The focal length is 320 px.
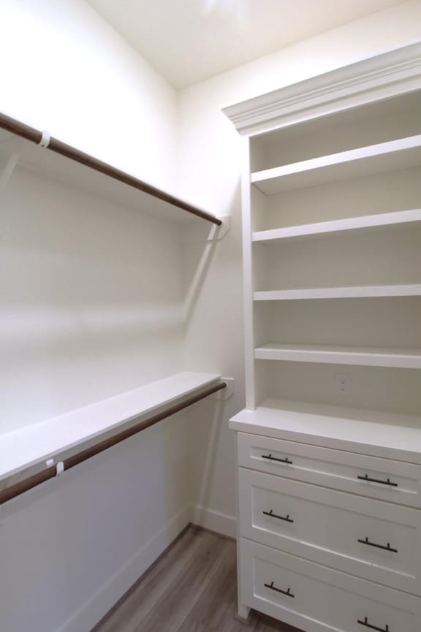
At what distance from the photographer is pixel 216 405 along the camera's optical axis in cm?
201

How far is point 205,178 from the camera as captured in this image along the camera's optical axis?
2007mm

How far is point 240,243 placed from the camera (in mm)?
1896

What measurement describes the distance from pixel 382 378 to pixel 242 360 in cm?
75

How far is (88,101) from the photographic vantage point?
57.5 inches

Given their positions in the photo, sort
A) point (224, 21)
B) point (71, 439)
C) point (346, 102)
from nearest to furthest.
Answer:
point (71, 439)
point (346, 102)
point (224, 21)

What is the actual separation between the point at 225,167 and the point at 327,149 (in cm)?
60

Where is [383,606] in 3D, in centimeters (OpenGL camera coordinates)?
(64, -107, -117)

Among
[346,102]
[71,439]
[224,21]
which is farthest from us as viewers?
[224,21]

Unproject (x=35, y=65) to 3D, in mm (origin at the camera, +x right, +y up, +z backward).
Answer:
(-677, 971, -1241)

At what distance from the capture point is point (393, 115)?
1.44 metres

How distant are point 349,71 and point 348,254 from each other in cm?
75

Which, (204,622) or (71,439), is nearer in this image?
(71,439)

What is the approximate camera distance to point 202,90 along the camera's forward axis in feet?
6.56

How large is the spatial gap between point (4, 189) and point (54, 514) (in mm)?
1229

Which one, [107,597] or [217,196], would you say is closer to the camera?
[107,597]

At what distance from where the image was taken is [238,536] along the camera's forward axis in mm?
1450

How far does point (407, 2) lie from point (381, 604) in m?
2.53

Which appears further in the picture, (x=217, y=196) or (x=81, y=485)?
(x=217, y=196)

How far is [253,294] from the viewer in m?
1.56

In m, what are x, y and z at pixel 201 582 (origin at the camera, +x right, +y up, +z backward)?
(-0.05, -1.36, -1.65)

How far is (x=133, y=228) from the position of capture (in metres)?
1.70

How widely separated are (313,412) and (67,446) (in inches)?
42.1
